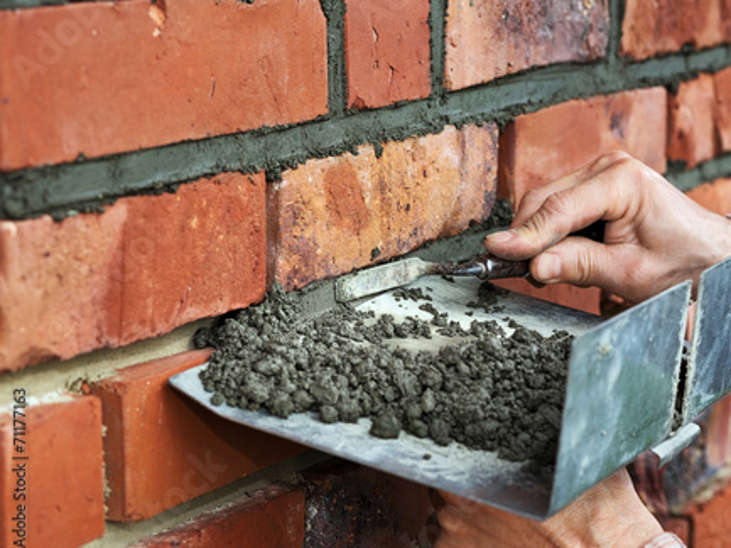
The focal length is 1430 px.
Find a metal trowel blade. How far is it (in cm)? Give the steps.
Location: (382, 279)
Endpoints: (335, 292), (438, 263)
Apparent span = sqrt((438 - 335)^2 + (292 - 263)^2) = 107 px
Actual span ≈ 6.7 cm
Depth = focal length * actual span / apparent span = 1430 * 6.7 / 107 = 89.5 cm
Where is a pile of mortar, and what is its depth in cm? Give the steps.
Location: (392, 375)
Endpoints: (196, 341), (561, 395)
Apparent span = sqrt((561 - 196)^2 + (395 - 341)^2) = 369 px
Actual span ≈ 20.6 cm
Depth = focal length * actual span / apparent span = 1430 * 20.6 / 369 = 79.8 cm
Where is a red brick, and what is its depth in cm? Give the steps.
Location: (380, 201)
Endpoints: (276, 243), (495, 157)
Apparent span = sqrt((495 - 276)^2 + (243 - 157)^2) = 235 px
Actual span ≈ 14.8 cm
Depth = focal length * actual span / apparent span = 1430 * 14.8 / 235 = 90.1 cm
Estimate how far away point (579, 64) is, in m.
1.051
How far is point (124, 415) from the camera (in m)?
0.771
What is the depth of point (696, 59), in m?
1.189
